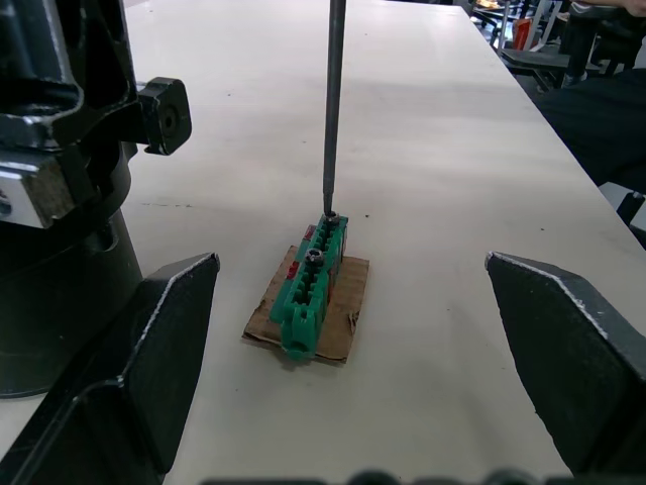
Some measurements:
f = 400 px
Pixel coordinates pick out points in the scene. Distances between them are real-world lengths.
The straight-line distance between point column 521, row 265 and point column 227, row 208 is 11.0 centimetres.
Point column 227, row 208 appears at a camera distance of 15.8 centimetres.
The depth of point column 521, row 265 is 8.4 centimetres.
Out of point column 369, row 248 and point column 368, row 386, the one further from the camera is point column 369, row 248.
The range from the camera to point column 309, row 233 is 12.7 centimetres.
